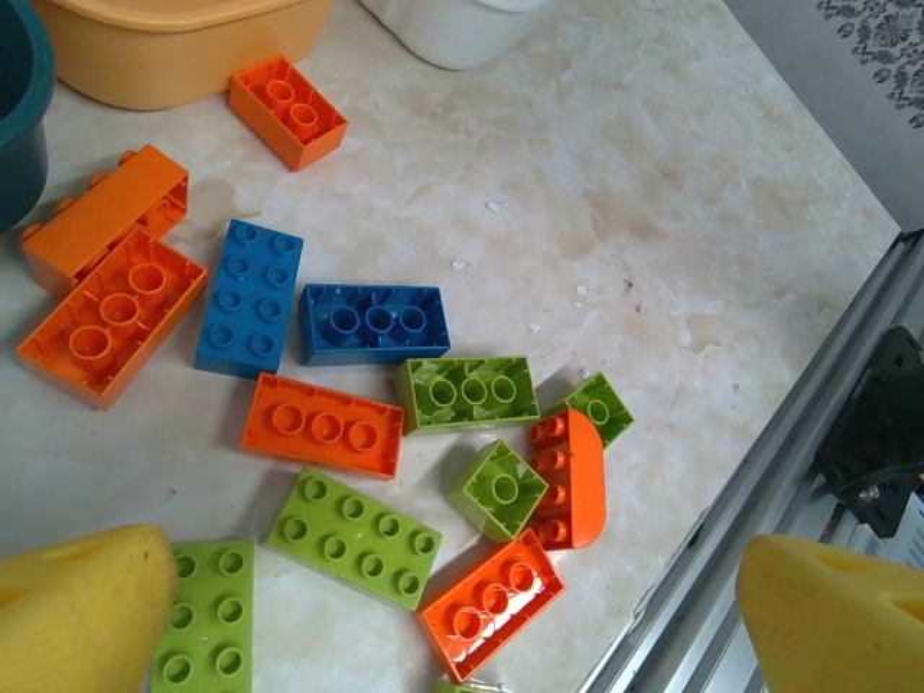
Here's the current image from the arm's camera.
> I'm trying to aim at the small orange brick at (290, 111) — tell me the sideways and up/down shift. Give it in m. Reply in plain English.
You point straight at the small orange brick at (290, 111) after moving 0.080 m to the left and 0.056 m up.
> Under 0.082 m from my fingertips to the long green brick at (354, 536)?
no
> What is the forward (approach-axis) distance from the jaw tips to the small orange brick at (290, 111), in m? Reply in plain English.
Along the gripper's pointing direction, the small orange brick at (290, 111) lies ahead of the fingertips by 0.224 m.
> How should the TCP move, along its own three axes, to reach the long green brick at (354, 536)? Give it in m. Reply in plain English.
The hand-frame displacement from the fingertips to the long green brick at (354, 536) is 0.039 m to the left, 0.087 m down and 0.095 m forward.
